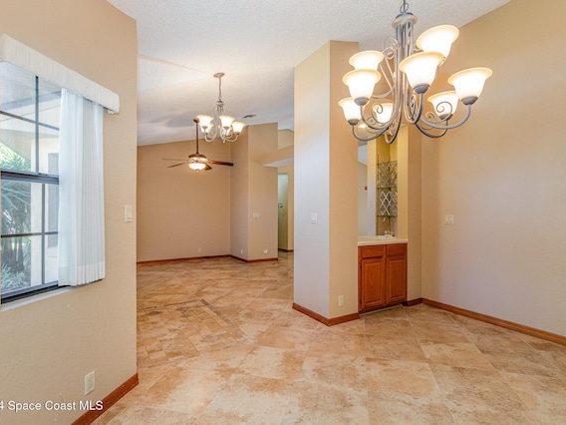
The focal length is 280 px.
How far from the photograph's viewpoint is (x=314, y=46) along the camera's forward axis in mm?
3204

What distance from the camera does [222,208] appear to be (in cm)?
781

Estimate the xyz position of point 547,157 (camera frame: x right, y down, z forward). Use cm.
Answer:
(265, -55, 278)

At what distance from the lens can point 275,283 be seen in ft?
16.7

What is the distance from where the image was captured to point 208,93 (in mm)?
4223

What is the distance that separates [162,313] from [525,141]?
4647 millimetres

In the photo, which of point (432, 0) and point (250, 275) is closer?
point (432, 0)

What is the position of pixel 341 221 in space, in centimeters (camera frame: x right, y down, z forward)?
(68, 11, 327)

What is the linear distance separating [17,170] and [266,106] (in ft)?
14.0

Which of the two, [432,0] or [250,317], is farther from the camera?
[250,317]

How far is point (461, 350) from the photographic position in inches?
102

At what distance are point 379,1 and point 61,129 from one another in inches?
105

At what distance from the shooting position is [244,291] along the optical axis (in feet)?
15.1

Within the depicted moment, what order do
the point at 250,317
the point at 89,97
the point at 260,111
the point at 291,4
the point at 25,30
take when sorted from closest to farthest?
the point at 25,30 → the point at 89,97 → the point at 291,4 → the point at 250,317 → the point at 260,111

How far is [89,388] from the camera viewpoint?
1759 millimetres

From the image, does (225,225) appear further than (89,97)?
Yes

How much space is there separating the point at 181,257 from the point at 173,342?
15.4ft

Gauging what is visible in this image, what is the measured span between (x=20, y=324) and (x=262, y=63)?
333 cm

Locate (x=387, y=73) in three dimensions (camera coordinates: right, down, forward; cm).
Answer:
(151, -201, 404)

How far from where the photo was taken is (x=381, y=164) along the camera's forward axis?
436 centimetres

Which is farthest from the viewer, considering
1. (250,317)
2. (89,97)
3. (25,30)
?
(250,317)

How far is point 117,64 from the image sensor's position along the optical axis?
2.00m

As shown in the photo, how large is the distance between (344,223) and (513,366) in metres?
1.92
